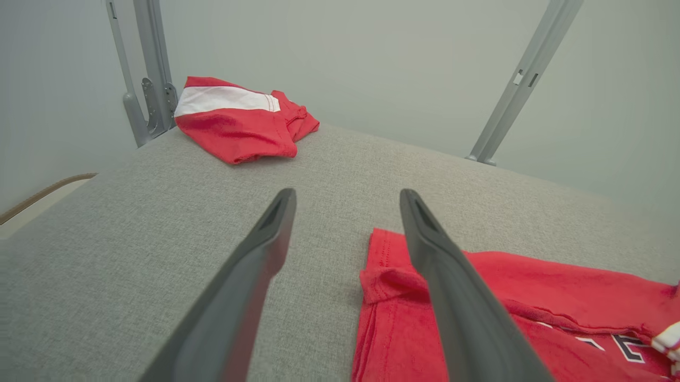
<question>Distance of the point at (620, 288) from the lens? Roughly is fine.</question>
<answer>about 25 cm</answer>
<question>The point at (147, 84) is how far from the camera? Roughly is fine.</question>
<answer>about 75 cm</answer>
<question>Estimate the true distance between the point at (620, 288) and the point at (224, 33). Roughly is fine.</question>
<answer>about 91 cm</answer>
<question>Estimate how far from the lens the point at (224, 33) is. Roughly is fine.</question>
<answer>about 69 cm</answer>
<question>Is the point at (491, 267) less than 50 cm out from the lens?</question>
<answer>yes</answer>
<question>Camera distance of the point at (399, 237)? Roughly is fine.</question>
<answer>about 25 cm</answer>
